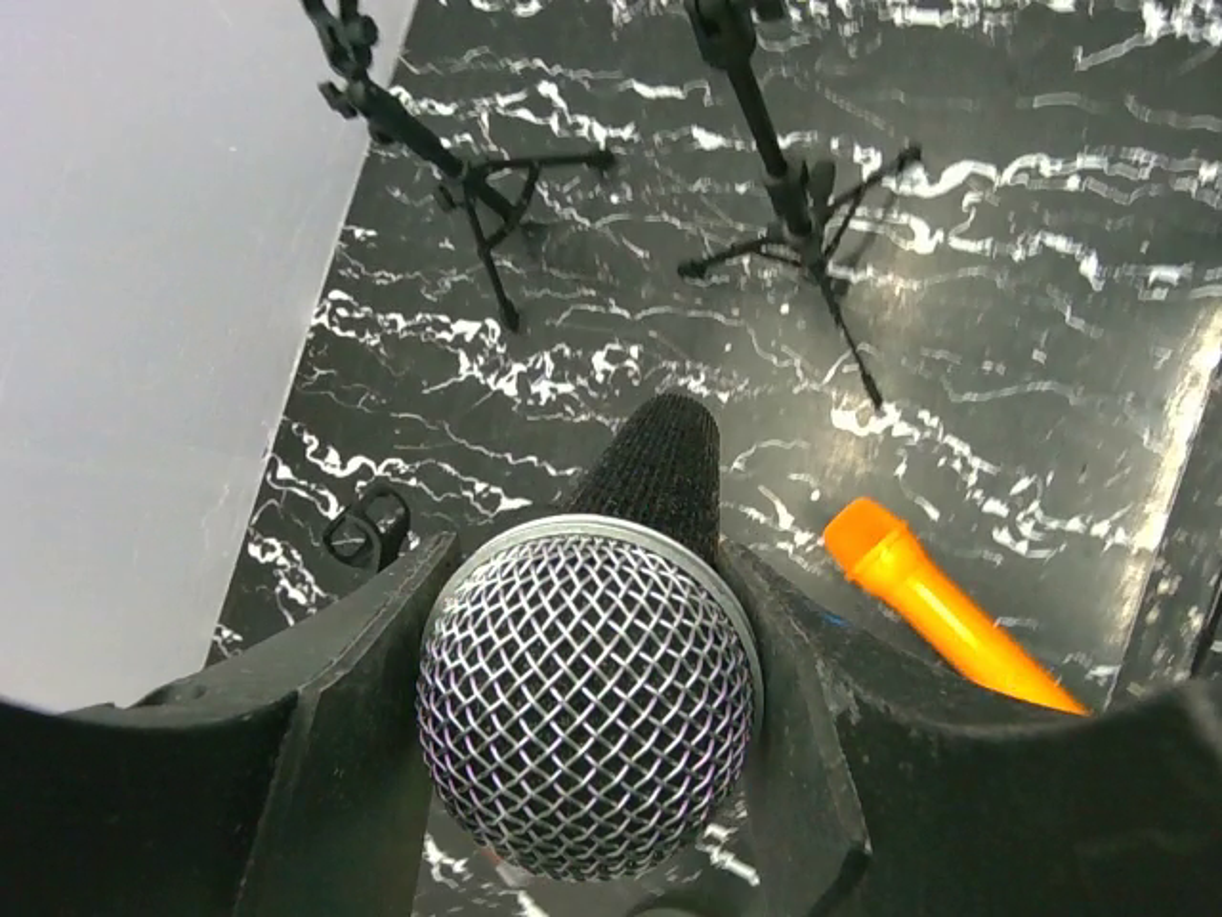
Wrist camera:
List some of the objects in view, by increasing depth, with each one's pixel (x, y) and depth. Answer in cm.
black tripod stand: [348, 37]; 43.8 cm
black tripod stand: [810, 224]; 44.0 cm
orange microphone: [875, 549]; 44.9 cm

